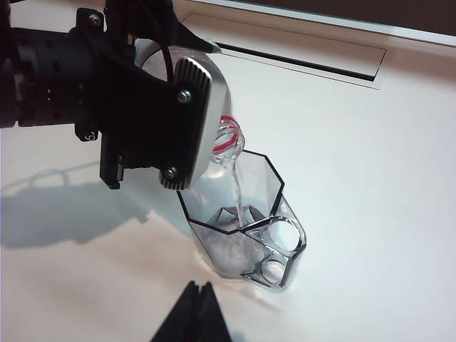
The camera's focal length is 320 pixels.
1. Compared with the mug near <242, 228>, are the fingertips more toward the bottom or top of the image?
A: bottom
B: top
A
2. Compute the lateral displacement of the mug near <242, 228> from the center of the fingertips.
Right by 0.014m
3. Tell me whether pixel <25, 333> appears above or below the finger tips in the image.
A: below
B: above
A
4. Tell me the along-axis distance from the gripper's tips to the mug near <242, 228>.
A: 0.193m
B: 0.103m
B
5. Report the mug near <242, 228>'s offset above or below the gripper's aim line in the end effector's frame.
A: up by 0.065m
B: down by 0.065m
B
